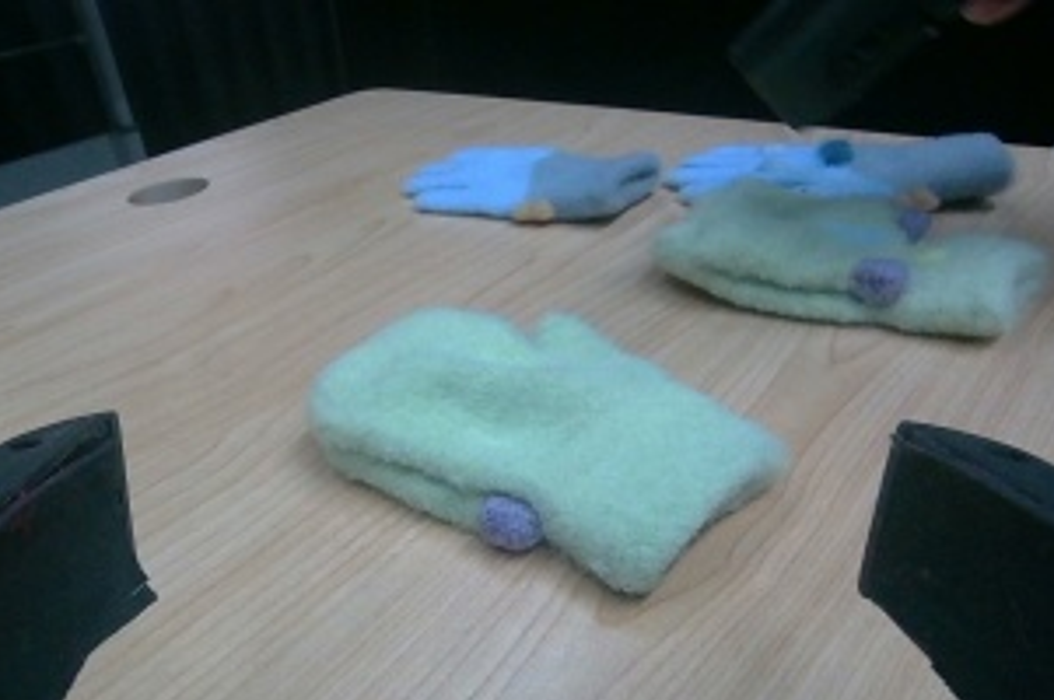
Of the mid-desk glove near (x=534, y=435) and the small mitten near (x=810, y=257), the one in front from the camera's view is the mid-desk glove.
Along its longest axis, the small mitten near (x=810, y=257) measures 12.3 cm.
